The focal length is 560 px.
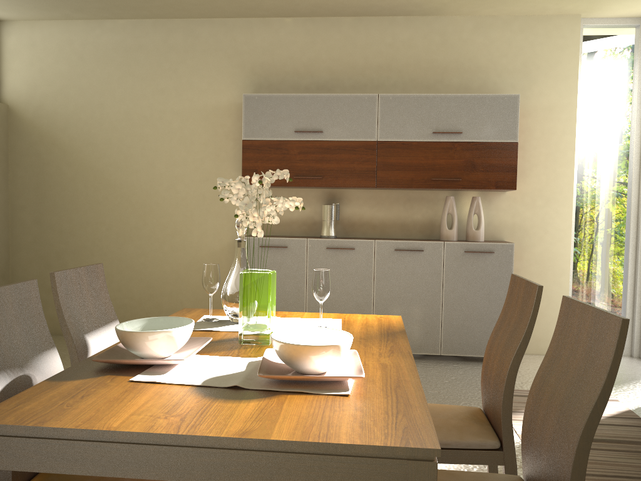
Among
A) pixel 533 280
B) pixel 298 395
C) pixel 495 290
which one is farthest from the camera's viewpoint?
pixel 533 280

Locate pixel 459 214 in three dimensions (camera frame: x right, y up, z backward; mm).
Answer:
(1244, 233, -4979)

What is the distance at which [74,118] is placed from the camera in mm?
5252

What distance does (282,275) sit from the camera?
480 centimetres

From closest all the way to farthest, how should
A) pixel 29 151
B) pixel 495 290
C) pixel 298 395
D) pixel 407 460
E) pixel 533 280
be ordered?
pixel 407 460 < pixel 298 395 < pixel 495 290 < pixel 533 280 < pixel 29 151

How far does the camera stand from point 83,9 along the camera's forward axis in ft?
16.1

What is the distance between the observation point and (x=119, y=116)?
5.21 metres

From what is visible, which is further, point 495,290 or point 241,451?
point 495,290

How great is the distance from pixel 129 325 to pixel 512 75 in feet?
13.9

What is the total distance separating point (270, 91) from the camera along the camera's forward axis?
507 centimetres

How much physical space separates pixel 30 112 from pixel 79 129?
1.67ft

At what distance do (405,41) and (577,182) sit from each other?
1990 mm

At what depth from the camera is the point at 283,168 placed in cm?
476

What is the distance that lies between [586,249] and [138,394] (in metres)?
4.63

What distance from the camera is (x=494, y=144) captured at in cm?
459

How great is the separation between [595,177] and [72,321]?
456 centimetres

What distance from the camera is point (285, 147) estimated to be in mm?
4744

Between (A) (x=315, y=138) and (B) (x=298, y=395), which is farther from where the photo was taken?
(A) (x=315, y=138)

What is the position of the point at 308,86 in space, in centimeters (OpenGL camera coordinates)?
(-11, 140, -504)

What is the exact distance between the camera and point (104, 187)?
526cm

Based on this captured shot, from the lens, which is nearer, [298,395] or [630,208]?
[298,395]

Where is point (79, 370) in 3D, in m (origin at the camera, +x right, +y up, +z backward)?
(-0.68, -0.37, -1.57)

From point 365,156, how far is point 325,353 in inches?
134
